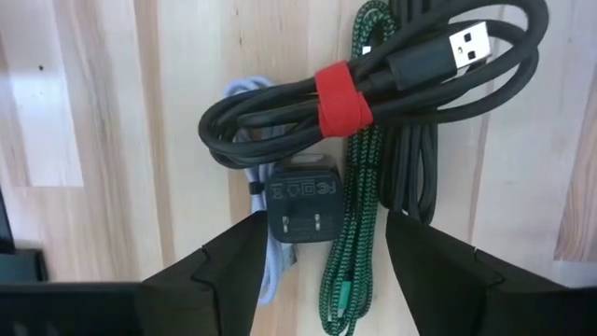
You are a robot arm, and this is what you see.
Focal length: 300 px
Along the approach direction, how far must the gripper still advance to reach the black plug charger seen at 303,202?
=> Approximately 0.5 in.
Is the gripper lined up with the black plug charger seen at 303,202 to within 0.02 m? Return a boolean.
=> True
